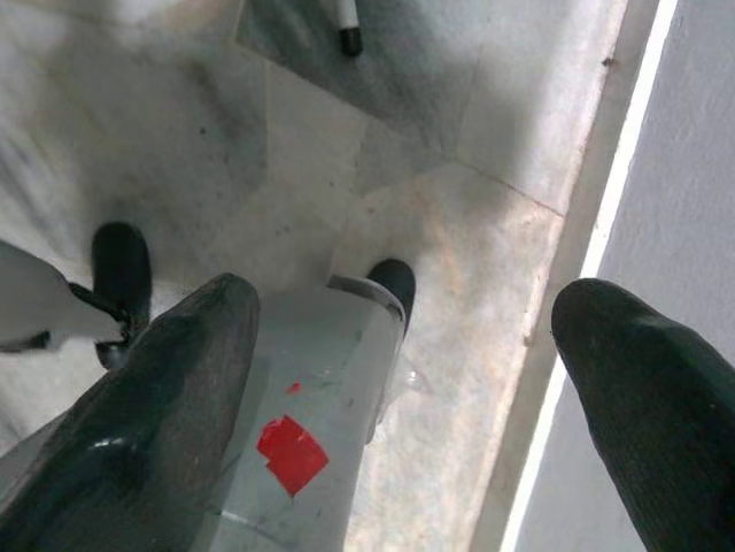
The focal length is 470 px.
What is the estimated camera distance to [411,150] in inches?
24.01

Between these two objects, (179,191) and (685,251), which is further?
(179,191)

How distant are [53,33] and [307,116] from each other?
1.065 feet

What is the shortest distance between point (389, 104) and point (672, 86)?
315 mm

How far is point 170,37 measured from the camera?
57.4 cm

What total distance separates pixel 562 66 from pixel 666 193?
24.8cm

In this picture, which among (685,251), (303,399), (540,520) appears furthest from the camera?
(540,520)

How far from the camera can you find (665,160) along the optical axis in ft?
1.56

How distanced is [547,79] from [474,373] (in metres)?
0.41

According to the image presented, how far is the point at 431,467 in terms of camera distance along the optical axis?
0.64m

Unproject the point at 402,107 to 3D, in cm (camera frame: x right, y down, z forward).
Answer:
(4.4, -21.0, 60.0)

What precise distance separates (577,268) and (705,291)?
0.608 ft

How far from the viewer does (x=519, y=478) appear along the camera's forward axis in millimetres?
577

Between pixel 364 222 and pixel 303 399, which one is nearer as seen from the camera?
pixel 303 399

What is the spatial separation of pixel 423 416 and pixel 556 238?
30.2 centimetres

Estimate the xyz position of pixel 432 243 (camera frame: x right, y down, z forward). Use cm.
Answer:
(8.5, -3.6, 62.5)

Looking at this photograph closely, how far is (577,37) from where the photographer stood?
23.90 inches

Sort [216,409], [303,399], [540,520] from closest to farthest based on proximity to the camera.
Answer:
[216,409]
[303,399]
[540,520]

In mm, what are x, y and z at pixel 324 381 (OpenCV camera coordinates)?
(-14, 35, 147)

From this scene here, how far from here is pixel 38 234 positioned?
1.962ft

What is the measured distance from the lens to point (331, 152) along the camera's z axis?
598 millimetres

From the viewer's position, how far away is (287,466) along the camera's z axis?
11.9 cm

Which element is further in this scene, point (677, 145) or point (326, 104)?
point (326, 104)
